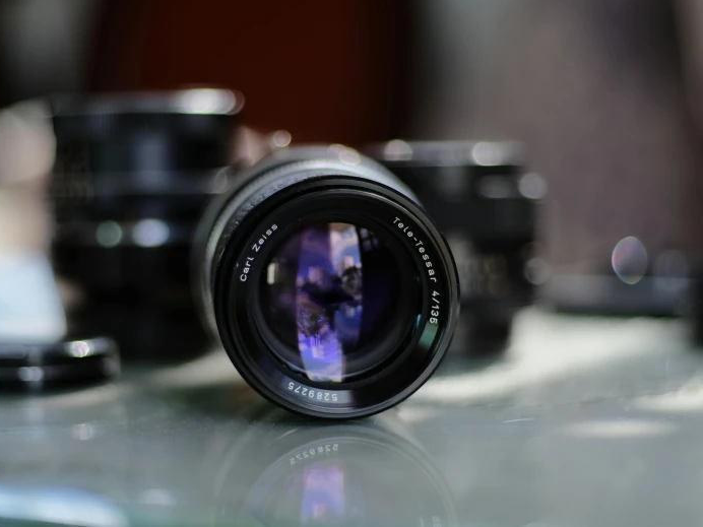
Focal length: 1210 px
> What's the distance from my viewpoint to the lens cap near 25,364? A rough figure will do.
Depth: 30 centimetres.
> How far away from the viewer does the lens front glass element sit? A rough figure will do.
29 centimetres from the camera.
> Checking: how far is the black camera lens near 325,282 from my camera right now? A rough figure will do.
About 29 centimetres.
